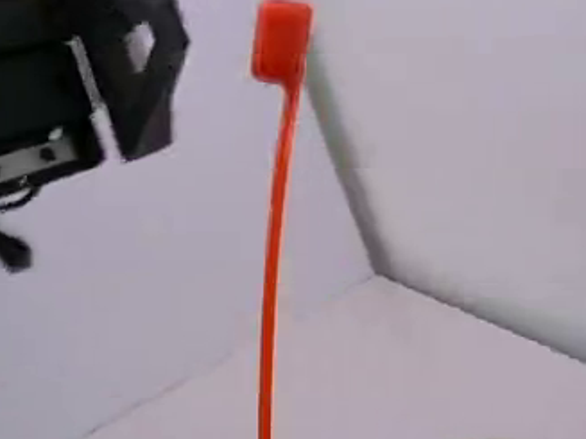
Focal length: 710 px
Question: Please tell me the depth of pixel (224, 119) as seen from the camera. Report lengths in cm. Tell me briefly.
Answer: 90.6 cm from the camera.

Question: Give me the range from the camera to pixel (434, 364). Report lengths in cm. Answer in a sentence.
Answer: It's 75.9 cm away.

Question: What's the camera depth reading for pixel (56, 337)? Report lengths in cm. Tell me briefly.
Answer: 85.2 cm.

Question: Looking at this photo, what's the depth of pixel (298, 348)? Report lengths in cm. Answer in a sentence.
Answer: It's roughly 90.1 cm from the lens.

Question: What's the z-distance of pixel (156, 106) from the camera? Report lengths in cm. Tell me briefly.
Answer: About 21.3 cm.

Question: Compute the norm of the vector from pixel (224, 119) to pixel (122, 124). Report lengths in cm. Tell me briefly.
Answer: Approximately 67.3 cm.

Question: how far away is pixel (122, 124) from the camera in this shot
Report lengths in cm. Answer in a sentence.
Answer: I'd estimate 24.0 cm.

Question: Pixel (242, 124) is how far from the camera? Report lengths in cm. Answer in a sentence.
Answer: It's 91.6 cm away.

